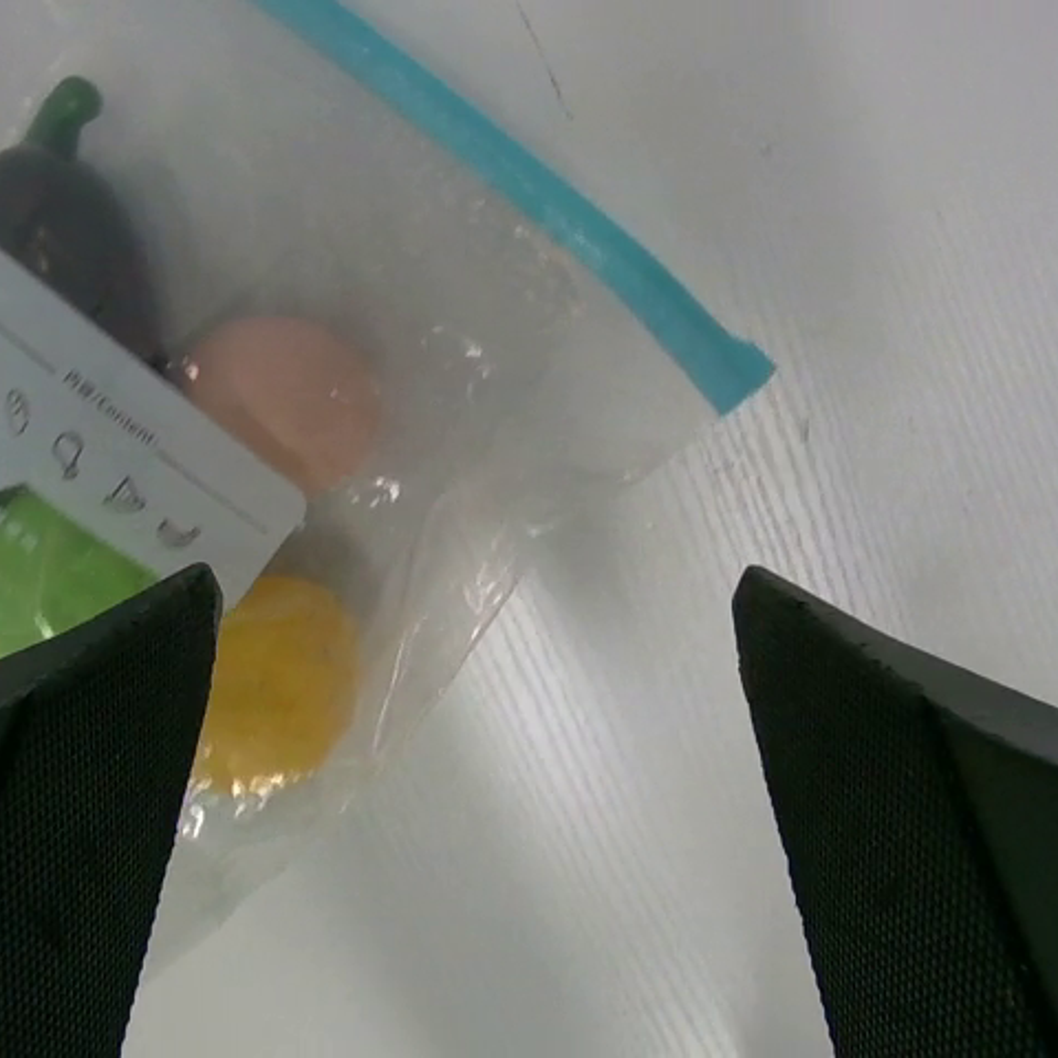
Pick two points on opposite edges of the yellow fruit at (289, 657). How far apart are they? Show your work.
Physical size ≈ 6.6 cm
Opposite edges: (263, 794), (304, 580)
Size in the image = sqrt((304 - 263)^2 + (794 - 580)^2) = 218 px
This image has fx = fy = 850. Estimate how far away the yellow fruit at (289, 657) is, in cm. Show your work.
Distance from the camera = focal length * physical size / size in the image = 850 * 6.6 / 218 = 25.7 cm
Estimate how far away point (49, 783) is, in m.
0.087
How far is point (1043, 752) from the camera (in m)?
0.067
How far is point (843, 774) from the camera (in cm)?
10.0
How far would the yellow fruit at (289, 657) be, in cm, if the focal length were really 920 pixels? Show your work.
Distance from the camera = focal length * physical size / size in the image = 920 * 6.6 / 218 = 27.9 cm
